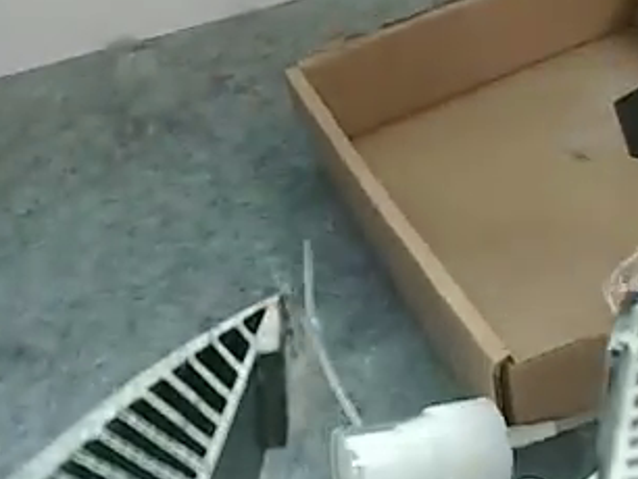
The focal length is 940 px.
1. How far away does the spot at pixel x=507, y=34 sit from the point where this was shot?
14.6 inches
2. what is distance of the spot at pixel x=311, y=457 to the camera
10.7 inches
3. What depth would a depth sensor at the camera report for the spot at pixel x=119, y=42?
18.5 inches
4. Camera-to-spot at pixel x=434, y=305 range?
10.3 inches
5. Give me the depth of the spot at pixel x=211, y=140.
15.5 inches
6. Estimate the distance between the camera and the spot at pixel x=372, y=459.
9.0 inches
